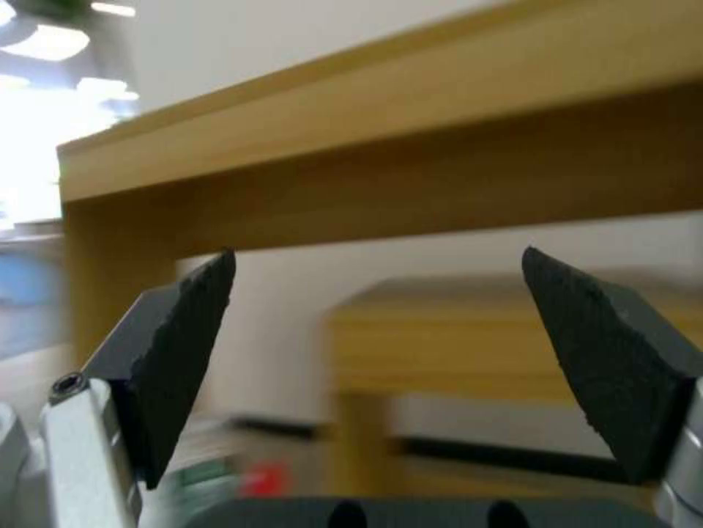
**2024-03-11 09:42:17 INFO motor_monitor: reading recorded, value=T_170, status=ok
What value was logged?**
The logged value was T_170.

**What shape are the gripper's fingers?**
They are wedge-shaped, tapering to a point at the top.

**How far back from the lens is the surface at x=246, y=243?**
99.1 cm.

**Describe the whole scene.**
Two dark gripper jaws point inward from the left and right edges. Behind them is a light wooden piece of furniture with a flat top, with a lower wooden piece beyond it near a pale wall. Bright light comes in at the upper left, and a blurred red item sits near the bottom.

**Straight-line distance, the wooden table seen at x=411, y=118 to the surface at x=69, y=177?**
64.1 cm.

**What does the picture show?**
A blurry view from a gripper shows its two dark jaws in front of light wooden furniture in a bright room.

